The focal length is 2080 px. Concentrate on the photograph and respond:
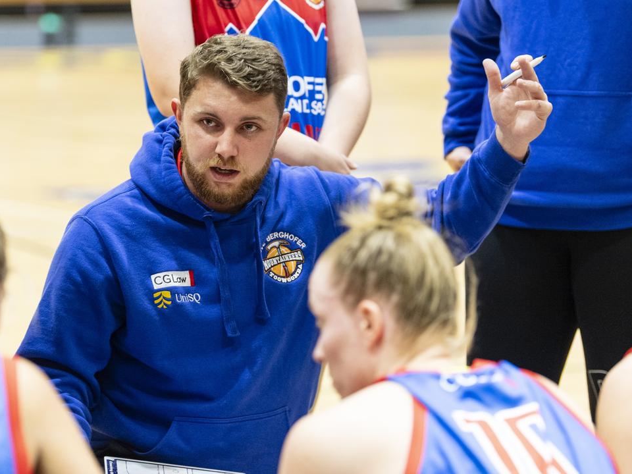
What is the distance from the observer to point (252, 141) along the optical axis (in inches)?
176

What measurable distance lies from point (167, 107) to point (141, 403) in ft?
2.91

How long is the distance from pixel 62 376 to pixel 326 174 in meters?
0.95

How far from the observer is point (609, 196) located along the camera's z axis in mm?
4957

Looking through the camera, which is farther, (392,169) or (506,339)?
(392,169)

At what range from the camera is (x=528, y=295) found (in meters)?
5.09

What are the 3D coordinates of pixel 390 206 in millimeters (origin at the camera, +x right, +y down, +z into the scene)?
(115, -47, 3188)

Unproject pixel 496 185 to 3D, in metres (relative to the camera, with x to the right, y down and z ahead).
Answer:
(0.39, -0.11, 4.51)

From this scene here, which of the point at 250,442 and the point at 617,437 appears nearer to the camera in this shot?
the point at 617,437

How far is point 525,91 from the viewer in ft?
14.4

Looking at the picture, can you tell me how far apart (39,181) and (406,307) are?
13083mm

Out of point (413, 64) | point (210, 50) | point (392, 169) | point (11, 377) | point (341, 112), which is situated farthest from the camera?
point (413, 64)

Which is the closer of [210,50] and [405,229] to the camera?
[405,229]

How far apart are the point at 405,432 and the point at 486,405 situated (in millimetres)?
199

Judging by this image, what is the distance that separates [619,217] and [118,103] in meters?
20.3

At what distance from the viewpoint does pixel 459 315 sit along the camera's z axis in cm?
953

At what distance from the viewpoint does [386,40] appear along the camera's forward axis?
39.5 meters

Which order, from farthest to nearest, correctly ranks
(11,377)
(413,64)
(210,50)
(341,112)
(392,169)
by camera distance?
(413,64)
(392,169)
(341,112)
(210,50)
(11,377)

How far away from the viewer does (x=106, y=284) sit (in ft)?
14.3

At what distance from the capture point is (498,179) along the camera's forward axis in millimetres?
4499

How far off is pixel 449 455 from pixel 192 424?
1819 mm

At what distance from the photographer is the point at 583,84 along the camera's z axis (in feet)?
16.1

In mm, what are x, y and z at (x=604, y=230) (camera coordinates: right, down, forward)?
(689, -17, 4984)
